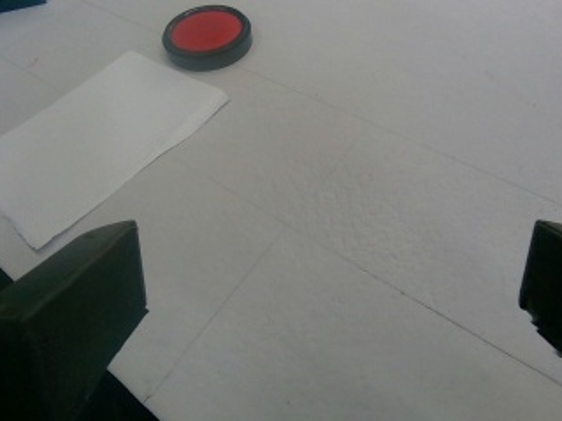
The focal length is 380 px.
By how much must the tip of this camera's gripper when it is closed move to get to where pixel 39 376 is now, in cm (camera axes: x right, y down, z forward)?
(-4.8, 1.8, -5.5)

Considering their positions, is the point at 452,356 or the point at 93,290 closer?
the point at 93,290

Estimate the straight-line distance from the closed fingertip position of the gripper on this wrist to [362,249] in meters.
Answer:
0.092

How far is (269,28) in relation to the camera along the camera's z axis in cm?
31.3

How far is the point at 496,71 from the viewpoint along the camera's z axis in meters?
0.263

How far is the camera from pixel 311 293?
7.42 inches

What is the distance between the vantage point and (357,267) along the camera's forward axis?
0.193 m

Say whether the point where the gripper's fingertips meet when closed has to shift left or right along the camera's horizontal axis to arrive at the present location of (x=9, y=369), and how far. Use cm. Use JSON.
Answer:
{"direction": "left", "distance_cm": 5.1}

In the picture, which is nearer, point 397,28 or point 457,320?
point 457,320

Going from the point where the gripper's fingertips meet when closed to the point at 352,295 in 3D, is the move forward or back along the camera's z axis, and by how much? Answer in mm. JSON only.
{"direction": "forward", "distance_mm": 74}

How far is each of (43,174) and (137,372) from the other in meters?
0.147

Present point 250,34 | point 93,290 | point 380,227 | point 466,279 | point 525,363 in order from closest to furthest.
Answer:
1. point 93,290
2. point 525,363
3. point 466,279
4. point 380,227
5. point 250,34

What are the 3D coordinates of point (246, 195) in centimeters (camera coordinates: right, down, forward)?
(-2.0, -0.9, 22.4)

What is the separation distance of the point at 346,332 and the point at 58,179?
19.7 cm

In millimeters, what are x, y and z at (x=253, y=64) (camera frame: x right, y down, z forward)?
(-20, -111, 290)

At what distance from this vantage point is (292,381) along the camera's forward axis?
16.7cm

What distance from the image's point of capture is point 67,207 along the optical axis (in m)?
0.231

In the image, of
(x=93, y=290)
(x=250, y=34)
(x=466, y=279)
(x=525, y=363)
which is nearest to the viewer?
(x=93, y=290)

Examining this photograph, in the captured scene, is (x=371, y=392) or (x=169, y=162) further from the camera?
(x=169, y=162)

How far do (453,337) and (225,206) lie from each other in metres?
0.136

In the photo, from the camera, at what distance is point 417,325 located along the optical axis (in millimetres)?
175

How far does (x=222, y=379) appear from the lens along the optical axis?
17.1 centimetres

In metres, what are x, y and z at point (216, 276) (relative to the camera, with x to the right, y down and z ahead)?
(-0.033, 0.034, 0.199)

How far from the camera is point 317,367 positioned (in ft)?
0.557

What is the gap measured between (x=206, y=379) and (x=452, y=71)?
0.833 feet

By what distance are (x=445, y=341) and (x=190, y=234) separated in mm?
140

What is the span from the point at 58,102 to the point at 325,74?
0.196 m
